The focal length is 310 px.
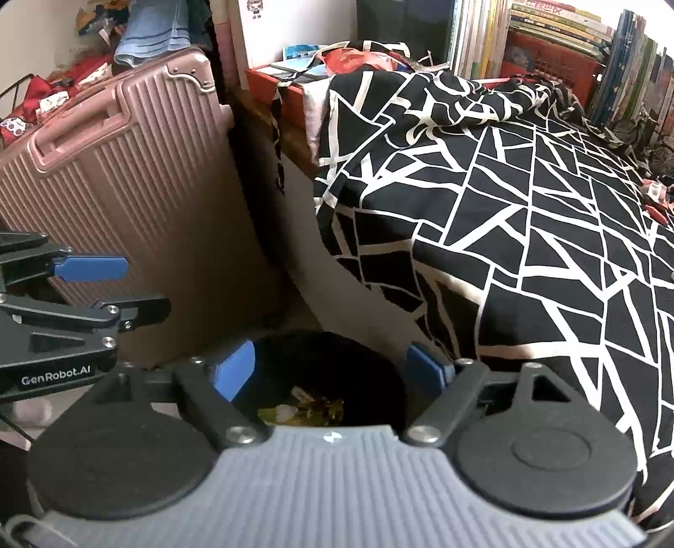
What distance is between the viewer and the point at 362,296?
1.522 feet

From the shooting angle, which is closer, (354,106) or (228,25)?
(354,106)

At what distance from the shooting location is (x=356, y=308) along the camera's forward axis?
0.519m

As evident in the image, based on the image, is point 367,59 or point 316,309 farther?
point 316,309

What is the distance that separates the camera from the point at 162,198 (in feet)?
1.618

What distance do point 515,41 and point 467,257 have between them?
61.5 cm

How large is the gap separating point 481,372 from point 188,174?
0.543 meters

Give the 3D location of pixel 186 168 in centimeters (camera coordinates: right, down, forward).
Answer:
(-25.3, -17.2, 48.3)

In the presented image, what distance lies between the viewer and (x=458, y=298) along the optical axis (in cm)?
20.7

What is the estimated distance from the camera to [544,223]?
23.6cm

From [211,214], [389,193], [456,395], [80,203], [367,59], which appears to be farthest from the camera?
[211,214]

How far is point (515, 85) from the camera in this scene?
0.367m

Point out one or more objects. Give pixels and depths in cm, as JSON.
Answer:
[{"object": "pink ribbed suitcase", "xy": [126, 201], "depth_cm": 45.6}, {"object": "black-and-white patterned cover", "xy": [526, 218], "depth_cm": 24.0}, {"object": "black trash bin", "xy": [371, 379], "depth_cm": 46.0}]

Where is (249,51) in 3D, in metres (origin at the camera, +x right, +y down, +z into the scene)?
(-0.144, -0.376, 0.436)

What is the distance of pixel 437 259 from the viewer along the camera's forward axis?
22.1 centimetres

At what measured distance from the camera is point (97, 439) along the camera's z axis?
4.4cm

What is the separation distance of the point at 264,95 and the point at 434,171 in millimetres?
308

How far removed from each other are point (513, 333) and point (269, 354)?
394 mm
